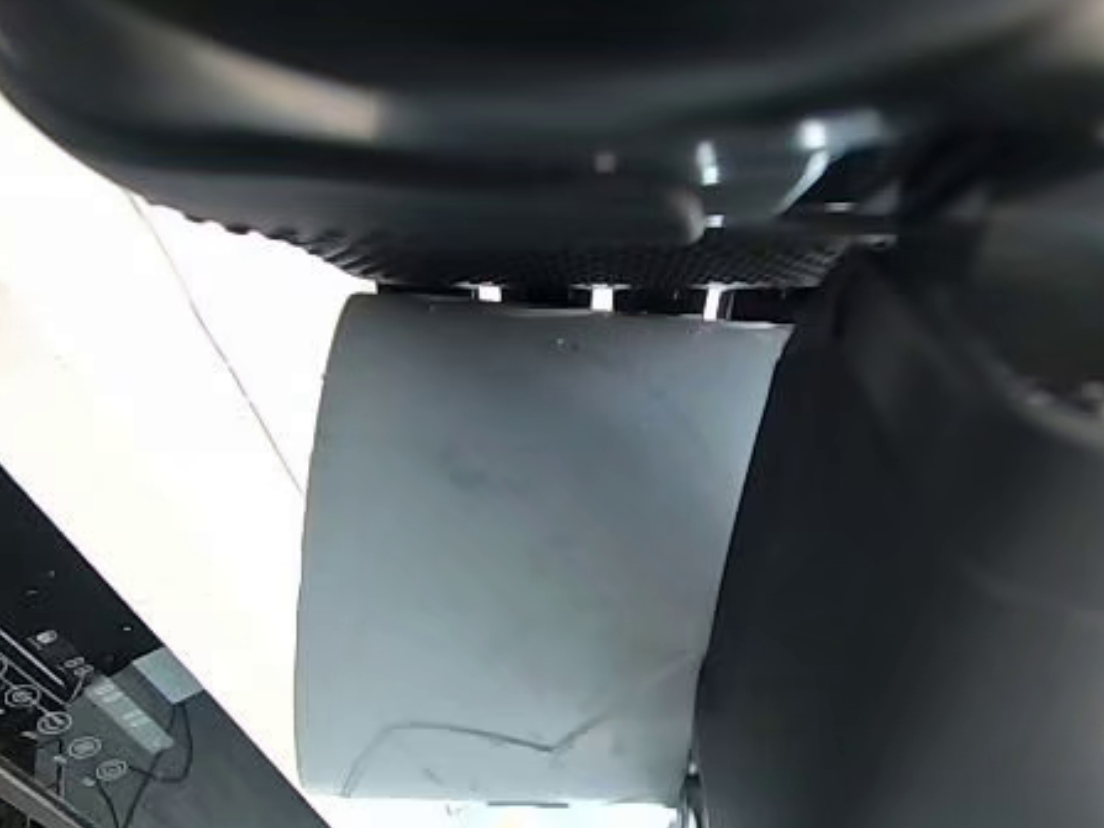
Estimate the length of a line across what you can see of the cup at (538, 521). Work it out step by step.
Real span ≈ 5.2 cm
Endpoints: (518, 805), (553, 312)
Apparent span = √((553 - 518)² + (805 - 312)²) = 494 px
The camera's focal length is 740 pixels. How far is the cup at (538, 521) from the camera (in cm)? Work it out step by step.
Depth = focal length × real span / apparent span = 740 × 5.2 / 494 = 7.8 cm
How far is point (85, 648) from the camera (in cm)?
35.9
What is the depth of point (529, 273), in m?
0.07
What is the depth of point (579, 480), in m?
0.07
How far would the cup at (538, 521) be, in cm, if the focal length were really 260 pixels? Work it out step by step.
Depth = focal length × real span / apparent span = 260 × 5.2 / 494 = 2.7 cm
